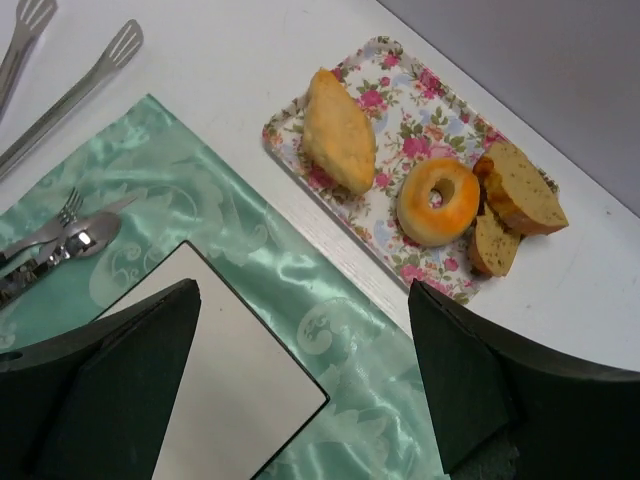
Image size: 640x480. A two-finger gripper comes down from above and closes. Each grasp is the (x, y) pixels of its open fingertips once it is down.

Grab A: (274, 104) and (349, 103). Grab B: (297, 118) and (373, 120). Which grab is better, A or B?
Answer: B

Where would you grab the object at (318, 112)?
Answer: [[297, 130], [379, 138]]

